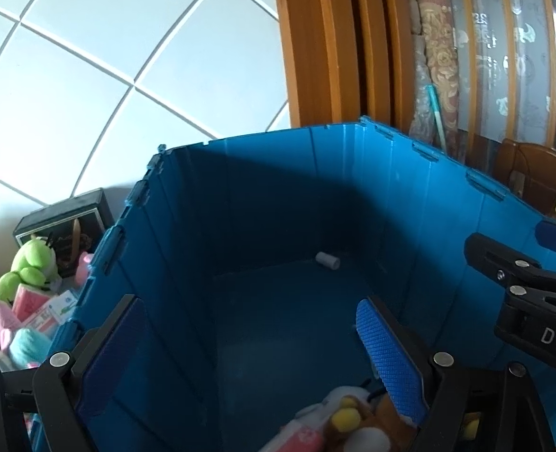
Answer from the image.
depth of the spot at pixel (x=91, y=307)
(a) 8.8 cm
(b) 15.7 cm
(b)
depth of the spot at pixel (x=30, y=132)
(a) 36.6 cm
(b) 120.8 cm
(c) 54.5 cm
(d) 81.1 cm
(c)
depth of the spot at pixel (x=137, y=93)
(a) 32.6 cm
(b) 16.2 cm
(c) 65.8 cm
(c)
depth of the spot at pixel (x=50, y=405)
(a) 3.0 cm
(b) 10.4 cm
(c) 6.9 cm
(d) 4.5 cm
(d)
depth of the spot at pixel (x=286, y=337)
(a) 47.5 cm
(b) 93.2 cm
(a)
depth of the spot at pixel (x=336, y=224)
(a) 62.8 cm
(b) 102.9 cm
(a)
